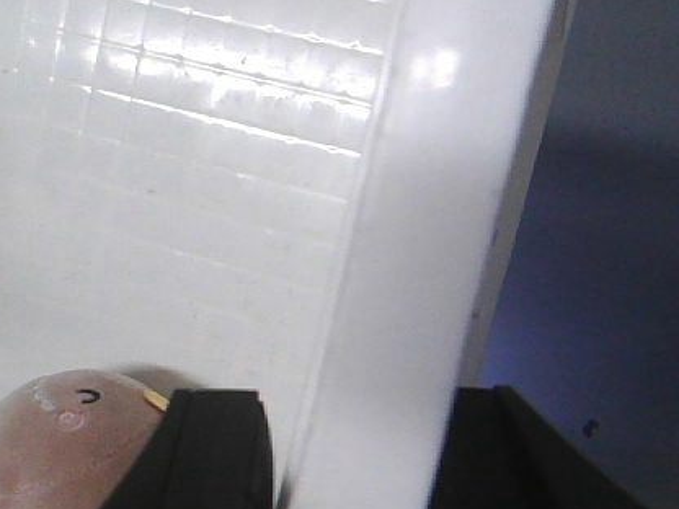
**Question:** Would you say the point at (180,5) or the reddish-brown fruit at pixel (64,475) is farther from the camera?
**Answer:** Looking at the point at (180,5) and the reddish-brown fruit at pixel (64,475), the one further back is the point at (180,5).

**Question:** Would you say the point at (59,491) or the point at (123,12) is farther from the camera?
**Answer:** Looking at the point at (59,491) and the point at (123,12), the one further back is the point at (123,12).

**Question:** Would you say the point at (203,279) or the point at (330,315) is farther from the camera?
**Answer:** Looking at the point at (203,279) and the point at (330,315), the one further back is the point at (203,279).

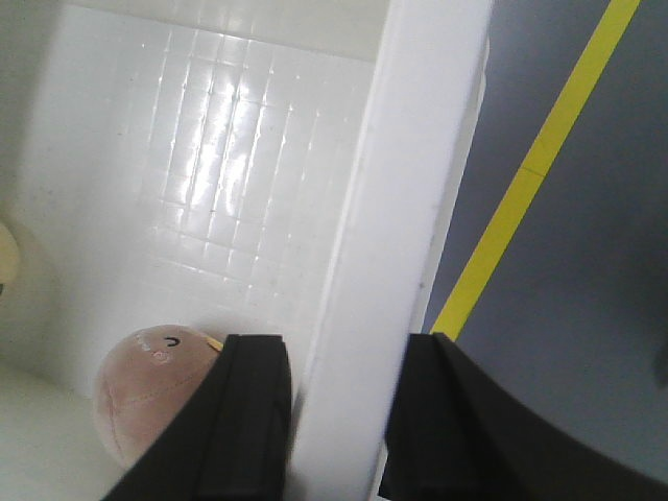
**Question:** Would you say the point at (314,52) or the pinkish-brown fruit at pixel (146,391) is farther from the camera?
**Answer:** Looking at the point at (314,52) and the pinkish-brown fruit at pixel (146,391), the one further back is the point at (314,52).

**Question:** Would you say the point at (607,366) or the point at (394,104) is farther from the camera?
**Answer:** Looking at the point at (607,366) and the point at (394,104), the one further back is the point at (607,366).

**Question:** Would you say the point at (301,93) or the point at (395,52) is farther from the camera?
**Answer:** Looking at the point at (301,93) and the point at (395,52), the one further back is the point at (301,93).

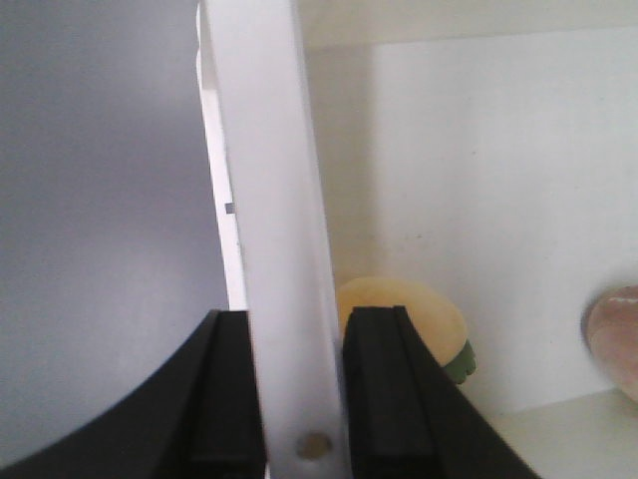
**Question:** Would you say the cream fruit at pixel (431,317) or the point at (512,77) is farther from the camera?
**Answer:** Looking at the cream fruit at pixel (431,317) and the point at (512,77), the one further back is the point at (512,77).

**Question:** Would you say the point at (490,366) or the point at (303,325) is farther from the camera?
**Answer:** Looking at the point at (490,366) and the point at (303,325), the one further back is the point at (490,366).

**Question:** Would you say the point at (481,228) or the point at (226,387) is farther from the camera?
**Answer:** Looking at the point at (481,228) and the point at (226,387), the one further back is the point at (481,228).

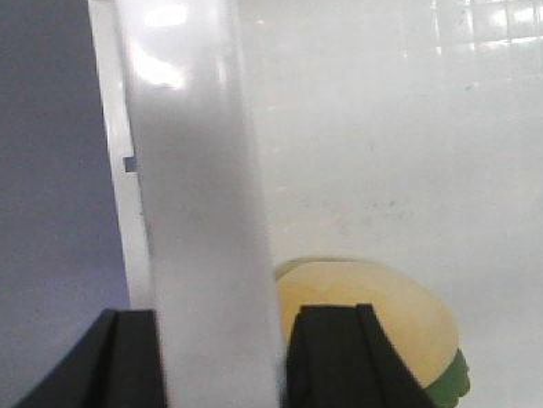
**Question:** Would you say the point at (230,305) or the cream fruit at pixel (407,314) is farther from the camera?
**Answer:** Looking at the point at (230,305) and the cream fruit at pixel (407,314), the one further back is the cream fruit at pixel (407,314).

**Question:** Would you say the point at (528,223) or the point at (246,113) is farther from the camera?
**Answer:** Looking at the point at (528,223) and the point at (246,113), the one further back is the point at (528,223).

**Question:** Would you say the point at (190,120) or the point at (375,22) is farther from the camera?
**Answer:** Looking at the point at (190,120) and the point at (375,22), the one further back is the point at (375,22).

